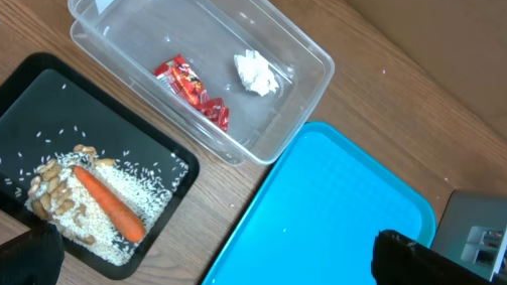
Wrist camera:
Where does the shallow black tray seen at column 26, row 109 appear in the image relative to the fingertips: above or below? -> Above
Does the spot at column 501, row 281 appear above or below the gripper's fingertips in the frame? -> Below
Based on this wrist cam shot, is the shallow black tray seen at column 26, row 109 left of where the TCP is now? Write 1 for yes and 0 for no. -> 1
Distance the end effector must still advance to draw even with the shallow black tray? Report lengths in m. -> About 0.331 m
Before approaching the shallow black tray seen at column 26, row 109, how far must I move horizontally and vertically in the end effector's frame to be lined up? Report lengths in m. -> Left 0.258 m, down 0.099 m
